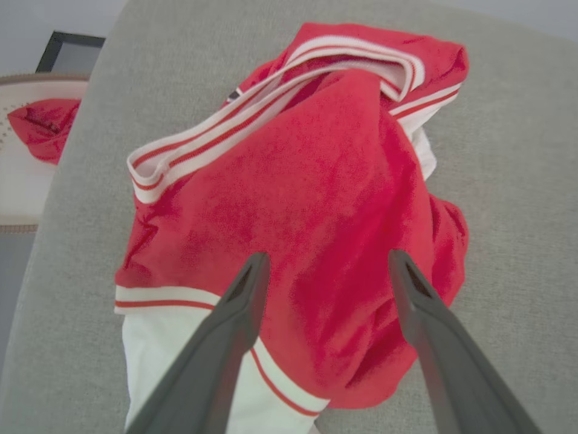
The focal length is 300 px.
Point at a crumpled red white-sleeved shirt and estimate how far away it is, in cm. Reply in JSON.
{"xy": [311, 169], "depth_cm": 14.9}
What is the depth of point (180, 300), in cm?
16.8
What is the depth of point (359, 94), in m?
0.15
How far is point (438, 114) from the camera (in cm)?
24.6
